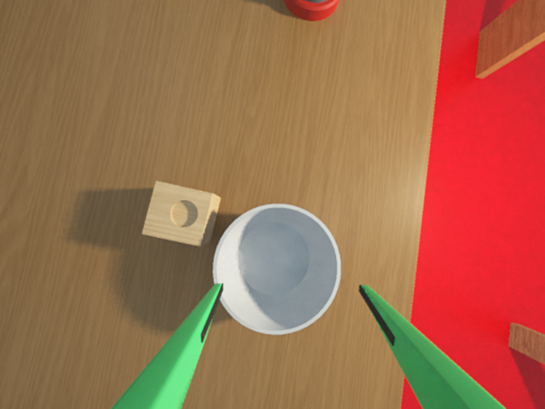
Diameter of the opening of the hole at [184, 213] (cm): 3.1 centimeters
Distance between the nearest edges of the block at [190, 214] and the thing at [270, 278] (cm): 2.0 centimeters
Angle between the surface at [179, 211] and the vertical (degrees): 90°
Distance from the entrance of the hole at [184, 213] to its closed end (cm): 0.6 centimeters
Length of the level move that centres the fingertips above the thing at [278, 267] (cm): 1.2 centimeters
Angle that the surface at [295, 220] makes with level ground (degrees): 67°
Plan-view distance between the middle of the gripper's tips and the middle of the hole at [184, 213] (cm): 11.6 centimeters
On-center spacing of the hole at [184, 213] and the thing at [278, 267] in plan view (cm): 12.4 centimeters
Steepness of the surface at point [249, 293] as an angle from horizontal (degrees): 59°
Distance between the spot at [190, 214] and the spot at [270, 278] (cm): 13.7 centimeters
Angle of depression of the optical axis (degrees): 85°
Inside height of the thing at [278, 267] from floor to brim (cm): 5.8 centimeters
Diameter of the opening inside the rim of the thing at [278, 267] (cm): 13.5 centimeters
